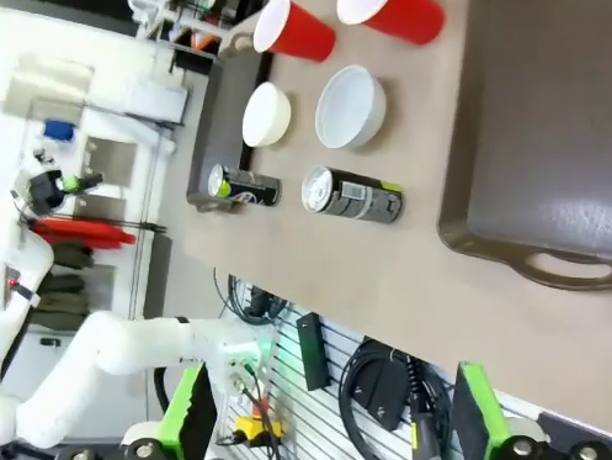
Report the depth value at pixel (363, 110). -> 57.7 cm
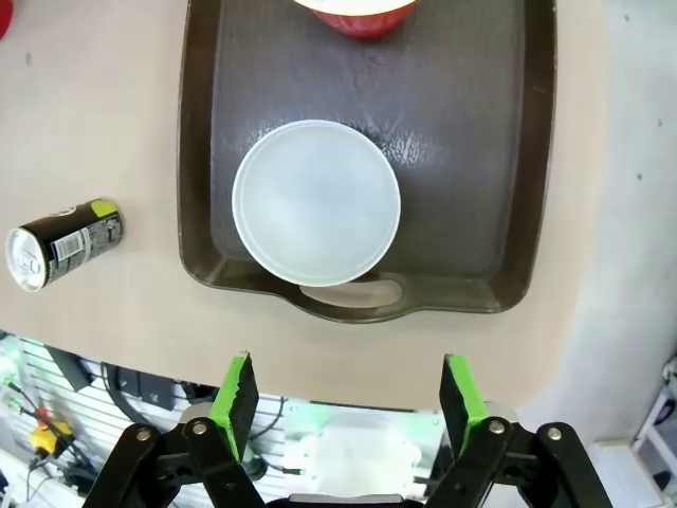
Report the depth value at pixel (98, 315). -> 36.2 cm
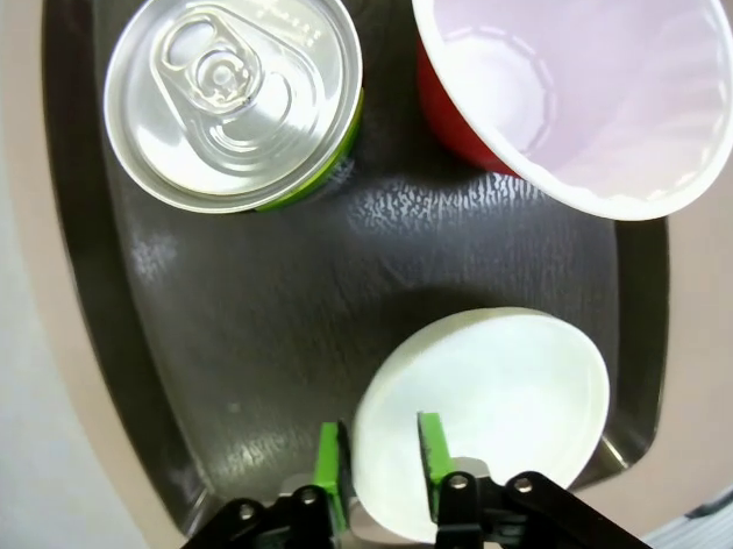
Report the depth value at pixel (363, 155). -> 17.9 cm
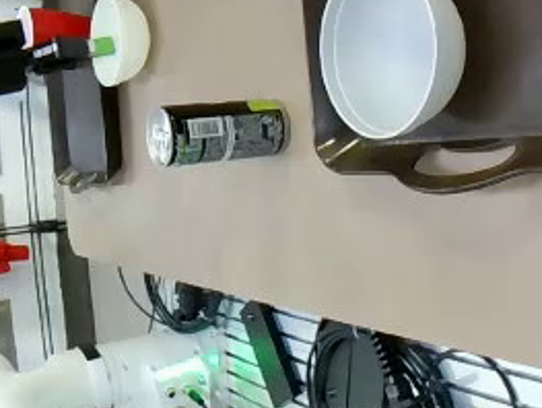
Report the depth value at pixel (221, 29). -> 74.0 cm
